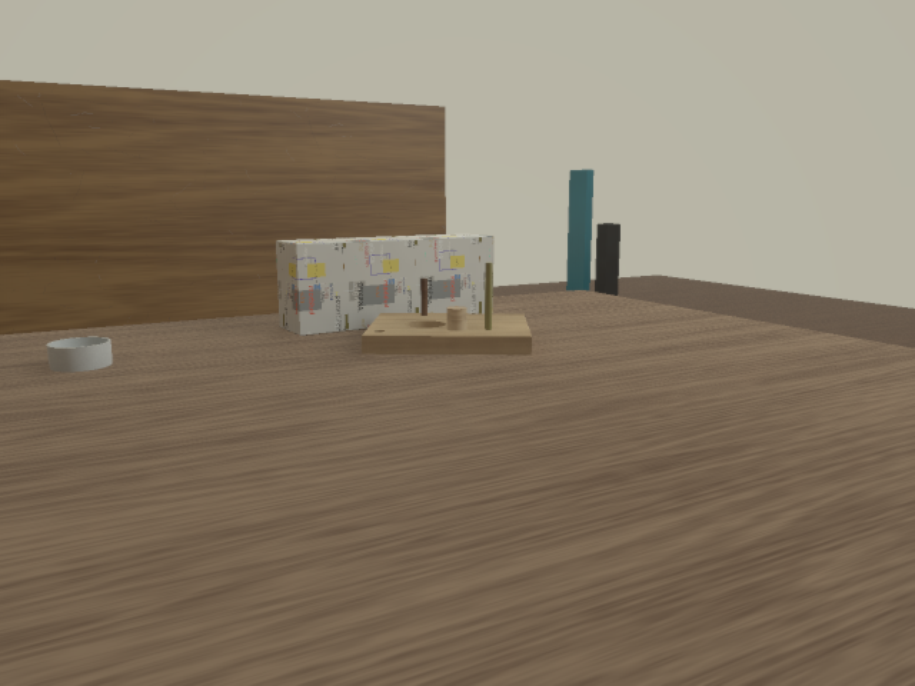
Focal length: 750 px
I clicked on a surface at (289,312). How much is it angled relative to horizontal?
90 deg
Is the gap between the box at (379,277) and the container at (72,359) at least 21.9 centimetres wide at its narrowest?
No
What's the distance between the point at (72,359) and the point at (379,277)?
22.0 centimetres
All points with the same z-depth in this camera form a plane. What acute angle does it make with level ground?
79 deg
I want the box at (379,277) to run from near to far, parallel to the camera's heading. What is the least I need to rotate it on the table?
57 deg
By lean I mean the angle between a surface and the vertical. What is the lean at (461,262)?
0 deg
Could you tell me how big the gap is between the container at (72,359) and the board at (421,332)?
15.0 centimetres
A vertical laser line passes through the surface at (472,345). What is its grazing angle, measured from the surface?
0 deg
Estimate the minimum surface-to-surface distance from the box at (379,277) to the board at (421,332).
0.5 centimetres
